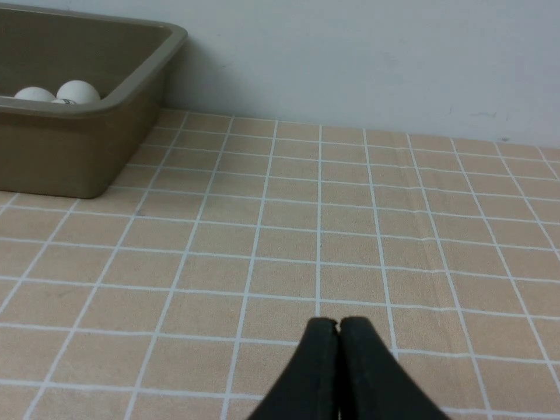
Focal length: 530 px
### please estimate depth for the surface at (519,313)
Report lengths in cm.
35.0cm

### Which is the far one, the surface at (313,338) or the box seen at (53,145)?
The box seen at (53,145)

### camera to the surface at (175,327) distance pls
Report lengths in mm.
328mm

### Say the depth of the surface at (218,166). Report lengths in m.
0.495m

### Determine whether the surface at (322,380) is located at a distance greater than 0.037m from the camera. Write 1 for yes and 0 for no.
1

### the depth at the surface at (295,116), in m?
0.592m

